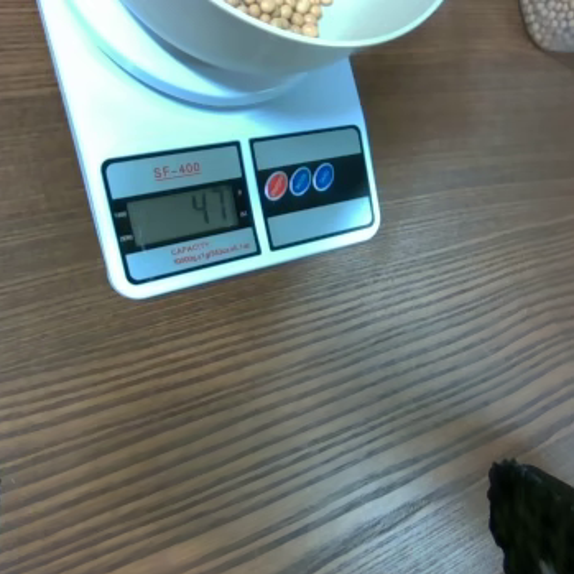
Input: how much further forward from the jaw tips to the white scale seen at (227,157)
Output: 18.6 cm
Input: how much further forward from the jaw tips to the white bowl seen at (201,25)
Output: 13.6 cm
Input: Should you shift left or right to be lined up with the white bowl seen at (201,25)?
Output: left
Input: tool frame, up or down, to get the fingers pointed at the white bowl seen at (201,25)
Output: up
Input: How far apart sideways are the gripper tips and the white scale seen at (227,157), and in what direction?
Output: 1.4 cm left
